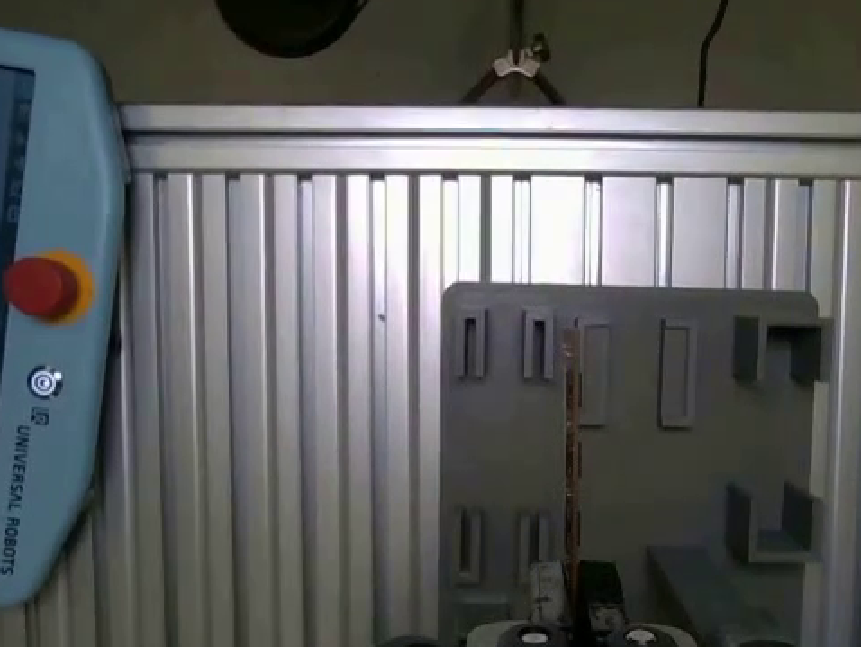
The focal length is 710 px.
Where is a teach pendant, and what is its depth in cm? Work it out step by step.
Position in the image: (4, 305)
Opposite edges: (30, 33), (30, 597)
Span in the image = 597 - 33 = 564 px
Physical span ≈ 28.7 cm
Distance = focal length * physical span / span in the image = 710 * 28.7 / 564 = 36.1 cm
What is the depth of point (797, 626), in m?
0.404
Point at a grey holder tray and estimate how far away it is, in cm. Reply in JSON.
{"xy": [654, 465], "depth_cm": 39.3}
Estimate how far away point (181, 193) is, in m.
0.386
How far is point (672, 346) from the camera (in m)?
0.382
